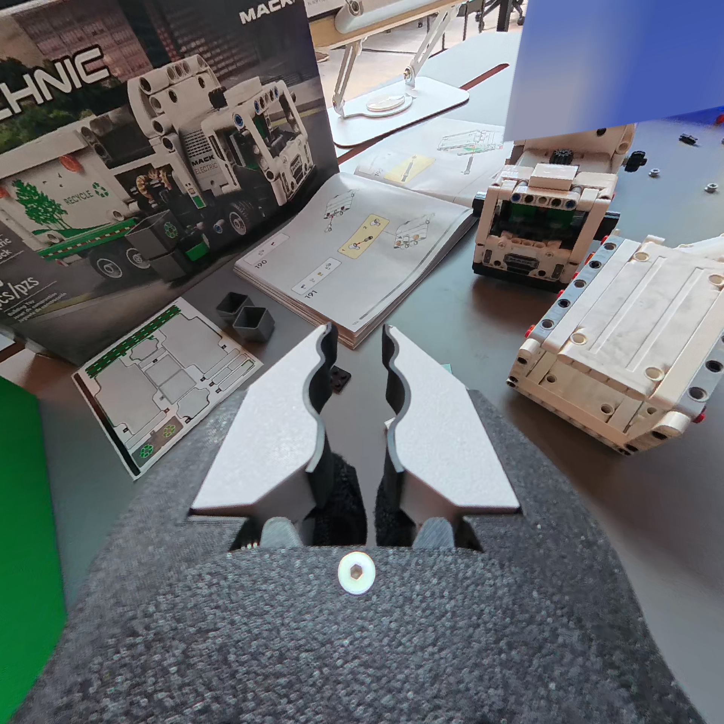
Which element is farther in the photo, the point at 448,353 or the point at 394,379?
the point at 448,353

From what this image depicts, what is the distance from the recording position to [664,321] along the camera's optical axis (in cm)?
14.6

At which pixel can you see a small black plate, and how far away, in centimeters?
(340,379), 22.6 centimeters

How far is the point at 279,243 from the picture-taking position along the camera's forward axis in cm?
33.0

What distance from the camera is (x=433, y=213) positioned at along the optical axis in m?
0.294

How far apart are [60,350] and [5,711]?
9.45 inches

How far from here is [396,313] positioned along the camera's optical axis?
25.6 cm

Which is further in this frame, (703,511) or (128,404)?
(128,404)

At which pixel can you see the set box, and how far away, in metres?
[149, 149], 0.241 metres

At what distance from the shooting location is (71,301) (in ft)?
0.834

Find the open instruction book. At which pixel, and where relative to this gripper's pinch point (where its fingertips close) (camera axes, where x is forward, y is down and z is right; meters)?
(352, 250), offset (0.148, -0.095, -0.009)

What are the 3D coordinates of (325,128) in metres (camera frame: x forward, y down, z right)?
(0.338, -0.259, -0.040)

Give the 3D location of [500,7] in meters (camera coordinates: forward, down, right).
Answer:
(2.383, -2.783, 1.087)

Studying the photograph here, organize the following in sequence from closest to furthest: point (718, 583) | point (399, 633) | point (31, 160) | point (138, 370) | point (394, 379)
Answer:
point (399, 633) < point (394, 379) < point (718, 583) < point (31, 160) < point (138, 370)

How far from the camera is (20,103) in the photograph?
188 mm

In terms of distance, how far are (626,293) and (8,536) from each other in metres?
0.359

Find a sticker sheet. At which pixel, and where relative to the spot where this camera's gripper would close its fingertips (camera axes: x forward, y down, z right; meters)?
(164, 376), offset (0.106, 0.026, -0.168)

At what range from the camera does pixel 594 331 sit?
15.2 centimetres

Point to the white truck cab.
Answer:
(542, 223)

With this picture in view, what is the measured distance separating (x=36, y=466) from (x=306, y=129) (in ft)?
1.250

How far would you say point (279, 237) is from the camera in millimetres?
335

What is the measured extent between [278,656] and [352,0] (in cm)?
48.9
